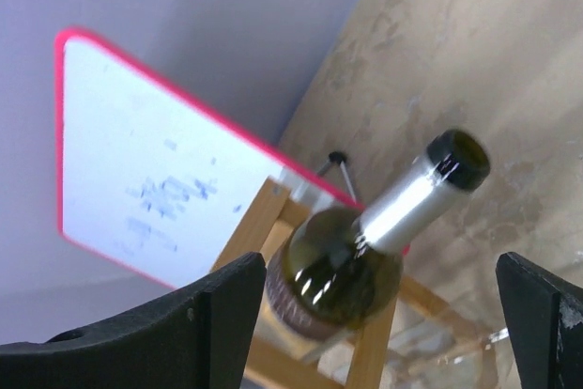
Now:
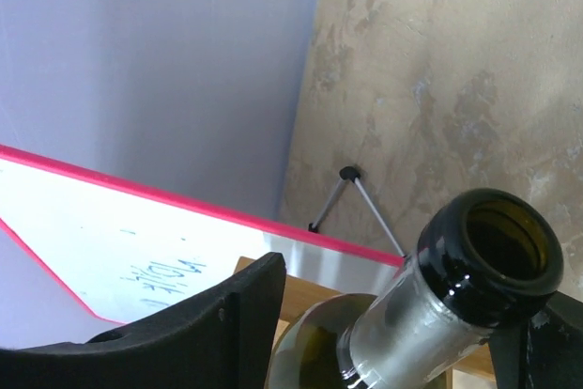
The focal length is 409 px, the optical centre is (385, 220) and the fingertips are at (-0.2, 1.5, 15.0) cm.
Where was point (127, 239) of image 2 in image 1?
[159, 150]
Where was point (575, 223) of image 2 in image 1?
[500, 215]
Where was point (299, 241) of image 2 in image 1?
[308, 180]
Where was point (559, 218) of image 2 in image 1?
[490, 211]
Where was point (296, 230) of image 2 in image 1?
[307, 173]
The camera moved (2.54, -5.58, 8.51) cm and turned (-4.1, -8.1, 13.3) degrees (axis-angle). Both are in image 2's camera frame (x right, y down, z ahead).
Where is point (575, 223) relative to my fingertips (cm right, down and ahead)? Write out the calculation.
Same point in image 1: (500, 215)
Lens distortion: small
Without the rotation = (500, 215) rotated by (4.1, 8.1, -13.3) degrees = (558, 150)
Shift in y = 150 - 223 = -73 px
Pixels from centre = 150 - 220 = -70 px
Depth = (focal length · move down - pixels from centre · move ahead) / shift = (409 · (-5.58) - (-70) · 8.51) / (-73) = (-2282.22 - (-595.7)) / (-73) = -1686.52 / (-73) = 23.1 cm
Right of the camera = (x - centre x) · depth / focal length = (575 - 385) · 23.1 / 409 = 10.7 cm
Down from the camera = (y - centre y) · depth / focal length = (223 - 220) · 23.1 / 409 = 0.2 cm
Offset = (right, down, depth) - fingertips = (10.7, 0.2, 23.1) - (-0.2, 1.5, 15.0) = (10.9, -1.3, 8.1) cm
Is that point where the fingertips would close? no
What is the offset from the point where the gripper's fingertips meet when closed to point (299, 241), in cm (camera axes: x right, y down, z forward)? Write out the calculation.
Same point in image 1: (308, 180)
Lens distortion: small
Without the rotation = (308, 180) rotated by (4.1, 8.1, -13.3) degrees = (355, 163)
Shift in y = 163 - 241 = -78 px
Pixels from centre = 163 - 220 = -57 px
Depth = (focal length · move down - pixels from centre · move ahead) / shift = (409 · (-5.58) - (-57) · 8.51) / (-78) = (-2282.22 - (-485.07)) / (-78) = -1797.15 / (-78) = 23.0 cm
Right of the camera = (x - centre x) · depth / focal length = (299 - 385) · 23.0 / 409 = -4.8 cm
Down from the camera = (y - centre y) · depth / focal length = (241 - 220) · 23.0 / 409 = 1.2 cm
Offset = (right, down, depth) - fingertips = (-4.8, 1.2, 23.0) - (-0.2, 1.5, 15.0) = (-4.6, -0.3, 8.0) cm
Is that point where the fingertips would close? no
